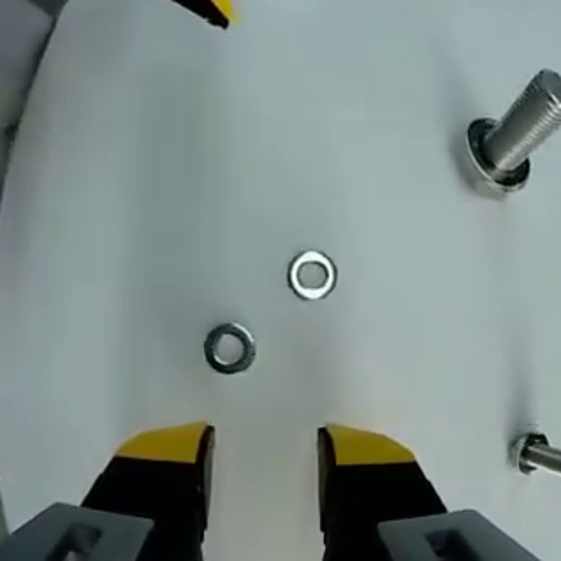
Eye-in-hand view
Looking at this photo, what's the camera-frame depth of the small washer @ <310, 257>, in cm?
About 14.3 cm.

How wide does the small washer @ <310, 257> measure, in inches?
Just about 0.7 in.

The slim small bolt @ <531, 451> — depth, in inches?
The depth is 4.2 in.

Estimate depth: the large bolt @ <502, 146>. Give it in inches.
The depth is 4.7 in.

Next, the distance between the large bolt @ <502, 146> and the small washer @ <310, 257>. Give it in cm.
9.2 cm or so.

